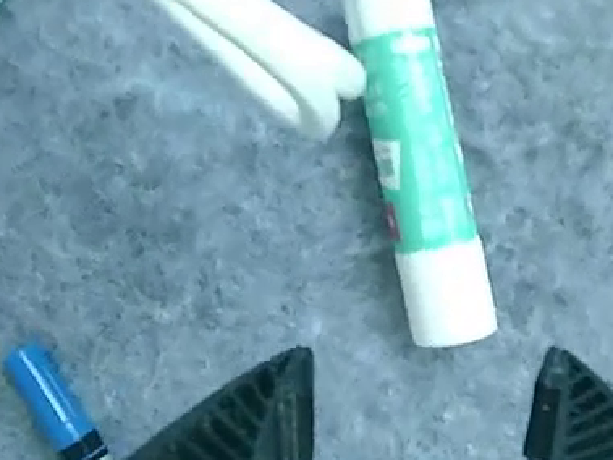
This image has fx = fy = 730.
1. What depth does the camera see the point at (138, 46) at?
About 17.9 centimetres.
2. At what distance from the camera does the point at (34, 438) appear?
Somewhere near 18.5 centimetres.
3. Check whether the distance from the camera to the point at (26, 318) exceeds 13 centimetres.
Yes.
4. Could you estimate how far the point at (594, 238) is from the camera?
Approximately 17.1 centimetres.
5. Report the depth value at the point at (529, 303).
Approximately 17.3 centimetres.
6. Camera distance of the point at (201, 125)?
It's about 17.8 centimetres away.
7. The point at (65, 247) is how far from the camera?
The camera is 18.3 centimetres from the point at (65, 247).
